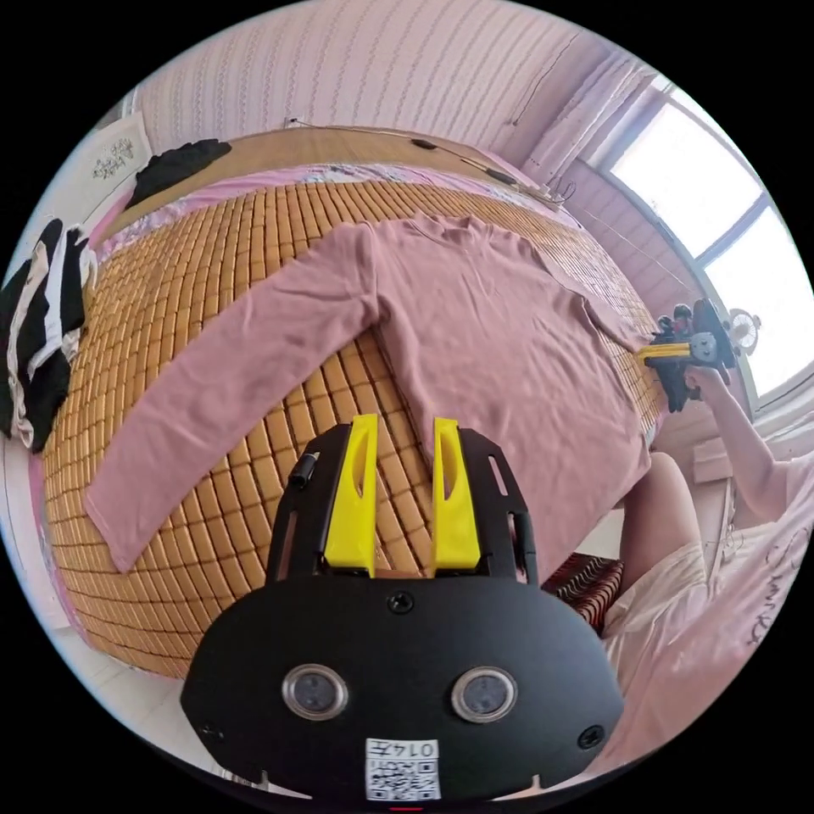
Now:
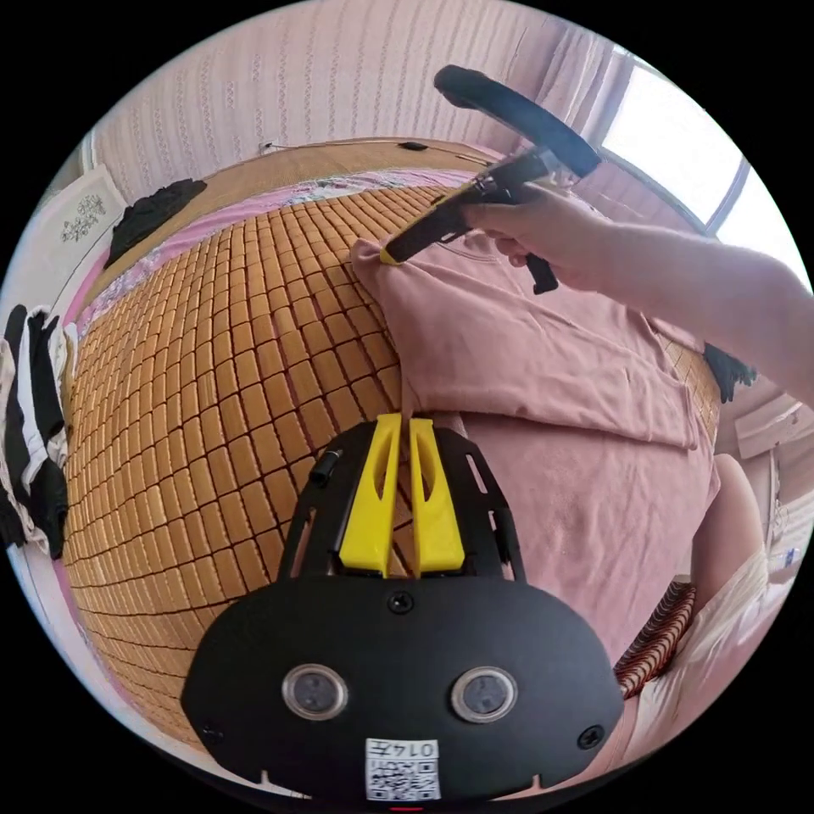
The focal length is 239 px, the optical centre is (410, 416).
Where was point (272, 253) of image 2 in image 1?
[286, 220]
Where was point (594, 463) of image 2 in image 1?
[495, 390]
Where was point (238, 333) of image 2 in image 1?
[255, 269]
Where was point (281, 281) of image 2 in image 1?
[291, 241]
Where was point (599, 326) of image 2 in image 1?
[531, 309]
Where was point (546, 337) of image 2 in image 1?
[474, 304]
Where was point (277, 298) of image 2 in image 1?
[286, 251]
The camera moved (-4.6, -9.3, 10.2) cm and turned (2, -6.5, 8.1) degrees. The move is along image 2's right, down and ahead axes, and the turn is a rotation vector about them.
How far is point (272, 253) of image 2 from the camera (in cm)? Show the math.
Match in image 1: (286, 220)
Lens distortion: too large to triangulate
Estimated depth ~ 27.7 cm
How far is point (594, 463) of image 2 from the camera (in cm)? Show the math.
Match in image 1: (495, 390)
Lens distortion: too large to triangulate
Estimated depth ~ 20.5 cm
